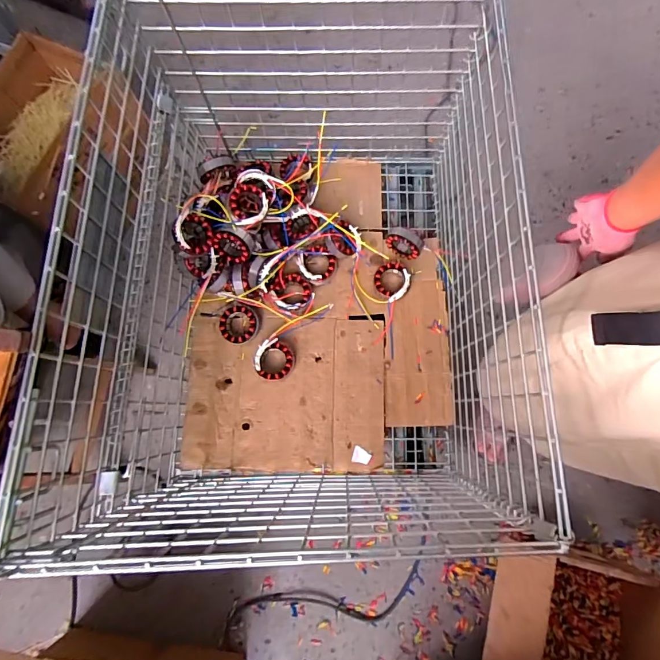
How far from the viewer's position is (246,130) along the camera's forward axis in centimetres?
94.0

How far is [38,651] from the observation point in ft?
3.299

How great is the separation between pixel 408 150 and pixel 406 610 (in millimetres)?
1063

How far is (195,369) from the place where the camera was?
0.957m

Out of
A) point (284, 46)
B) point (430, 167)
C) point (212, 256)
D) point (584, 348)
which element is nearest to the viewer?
point (584, 348)

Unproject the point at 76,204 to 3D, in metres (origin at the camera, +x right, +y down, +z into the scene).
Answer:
(-0.326, -0.163, 0.561)

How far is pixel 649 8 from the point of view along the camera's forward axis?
1244 mm

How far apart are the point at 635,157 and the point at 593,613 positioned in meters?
1.160

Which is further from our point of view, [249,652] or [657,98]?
[657,98]

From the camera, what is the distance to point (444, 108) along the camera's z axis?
0.862 m

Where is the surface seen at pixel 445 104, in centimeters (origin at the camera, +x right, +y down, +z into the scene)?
(23.9, -46.7, 84.7)

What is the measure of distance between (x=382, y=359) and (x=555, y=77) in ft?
3.329

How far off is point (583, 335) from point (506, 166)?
265mm

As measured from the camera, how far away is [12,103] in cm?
99.7

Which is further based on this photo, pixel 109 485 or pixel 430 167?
pixel 430 167

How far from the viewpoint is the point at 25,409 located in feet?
1.631

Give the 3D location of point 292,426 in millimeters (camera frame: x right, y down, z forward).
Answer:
(-78, 206, 951)

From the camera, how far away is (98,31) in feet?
1.899

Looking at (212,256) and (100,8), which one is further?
(212,256)

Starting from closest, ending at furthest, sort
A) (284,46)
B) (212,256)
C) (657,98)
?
(284,46) < (212,256) < (657,98)

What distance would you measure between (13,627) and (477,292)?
1.230 metres

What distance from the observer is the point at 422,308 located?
97.8cm

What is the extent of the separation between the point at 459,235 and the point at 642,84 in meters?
0.924
